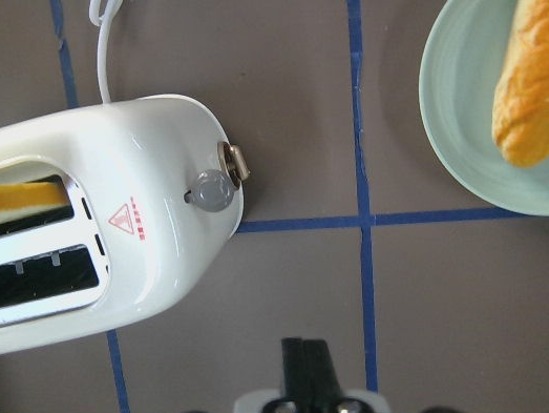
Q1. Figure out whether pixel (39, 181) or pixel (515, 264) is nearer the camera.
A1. Pixel (39, 181).

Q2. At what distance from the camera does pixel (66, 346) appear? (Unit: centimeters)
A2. 48.1 centimeters.

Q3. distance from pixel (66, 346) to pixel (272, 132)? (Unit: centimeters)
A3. 29.4 centimeters.

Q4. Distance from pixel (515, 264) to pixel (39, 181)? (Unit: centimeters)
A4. 36.8 centimeters.

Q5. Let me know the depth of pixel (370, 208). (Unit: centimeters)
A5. 41.5 centimeters.

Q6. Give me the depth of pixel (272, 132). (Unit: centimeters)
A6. 40.9 centimeters.

